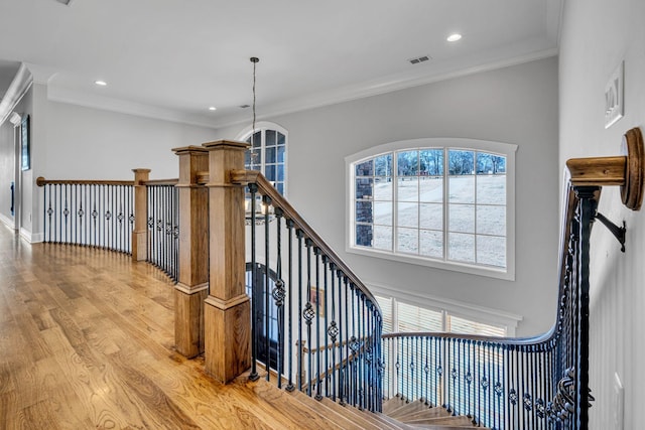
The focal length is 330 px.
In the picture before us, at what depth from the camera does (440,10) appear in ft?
10.8

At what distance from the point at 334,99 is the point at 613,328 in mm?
5301

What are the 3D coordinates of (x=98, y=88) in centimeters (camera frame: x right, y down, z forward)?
(-387, -219, 571)

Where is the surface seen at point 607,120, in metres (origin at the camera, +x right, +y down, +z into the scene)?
(1.12, -0.37, 1.30)

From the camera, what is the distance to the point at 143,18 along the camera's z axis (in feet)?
11.4

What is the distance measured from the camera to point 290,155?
6539 mm

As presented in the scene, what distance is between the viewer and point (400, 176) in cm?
518

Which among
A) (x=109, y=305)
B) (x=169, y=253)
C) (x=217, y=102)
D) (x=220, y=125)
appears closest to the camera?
(x=109, y=305)

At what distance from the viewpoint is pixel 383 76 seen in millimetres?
5020

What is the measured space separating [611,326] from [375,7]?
10.6 feet

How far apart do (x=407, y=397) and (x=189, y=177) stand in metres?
4.50

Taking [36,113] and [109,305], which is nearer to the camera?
[109,305]

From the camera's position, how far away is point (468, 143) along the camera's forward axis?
4.39 m

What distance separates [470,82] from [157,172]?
249 inches

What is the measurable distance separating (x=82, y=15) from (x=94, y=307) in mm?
3031

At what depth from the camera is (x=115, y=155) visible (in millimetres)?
6578

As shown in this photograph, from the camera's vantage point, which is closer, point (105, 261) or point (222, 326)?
point (222, 326)

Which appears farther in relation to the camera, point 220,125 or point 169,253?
point 220,125

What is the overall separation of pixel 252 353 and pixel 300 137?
203 inches

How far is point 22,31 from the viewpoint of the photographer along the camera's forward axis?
3785mm

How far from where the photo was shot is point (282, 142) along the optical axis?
682 cm

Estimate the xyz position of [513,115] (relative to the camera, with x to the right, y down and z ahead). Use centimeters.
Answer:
(233, -122, 403)

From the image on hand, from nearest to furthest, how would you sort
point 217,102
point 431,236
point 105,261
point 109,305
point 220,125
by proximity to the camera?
point 109,305
point 105,261
point 431,236
point 217,102
point 220,125
